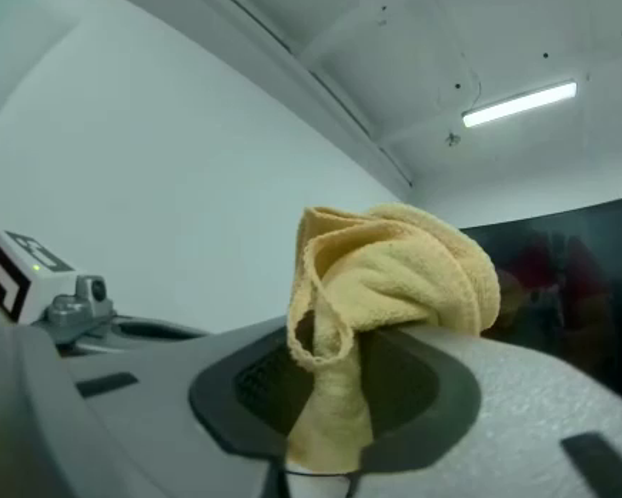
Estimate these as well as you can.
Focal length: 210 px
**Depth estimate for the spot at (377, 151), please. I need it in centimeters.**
288.4

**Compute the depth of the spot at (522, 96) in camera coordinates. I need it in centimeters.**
107.2

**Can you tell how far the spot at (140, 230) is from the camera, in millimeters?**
948

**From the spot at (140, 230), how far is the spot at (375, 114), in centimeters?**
299.5

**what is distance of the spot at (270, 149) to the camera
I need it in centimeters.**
149.9

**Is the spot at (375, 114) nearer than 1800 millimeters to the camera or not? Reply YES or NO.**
NO

